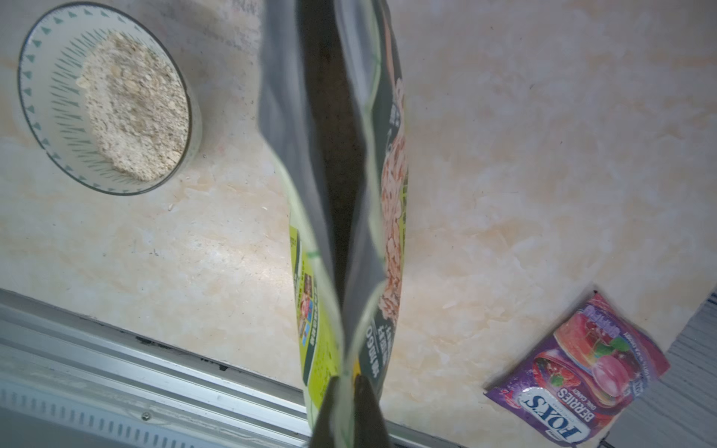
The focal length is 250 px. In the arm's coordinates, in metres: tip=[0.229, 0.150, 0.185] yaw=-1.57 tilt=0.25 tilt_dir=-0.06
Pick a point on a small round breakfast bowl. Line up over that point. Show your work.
Small round breakfast bowl: at (73, 27)
Spot straight below the gripper: (354, 249)
Offset right in the picture ≈ -0.192 m
Offset up in the picture ≈ 0.162 m
Picture right, in the arm's axes = (cos(yaw), sin(yaw)) = (cos(-1.57), sin(-1.57)) = (0.001, -1.000)
Picture up, in the arm's axes = (-sin(yaw), cos(yaw)) = (1.000, 0.001)
Move = offset right × picture right + offset up × picture up = -0.192 × (0.001, -1.000) + 0.162 × (1.000, 0.001) = (0.162, 0.192) m
Goal = tip + move = (0.229, 0.150) + (0.162, 0.192) = (0.391, 0.342) m
Length of the move = √(0.162² + 0.192²) = 0.251 m
Lined up before the move (within 0.02 m)? 0.251 ≥ 0.02, so no
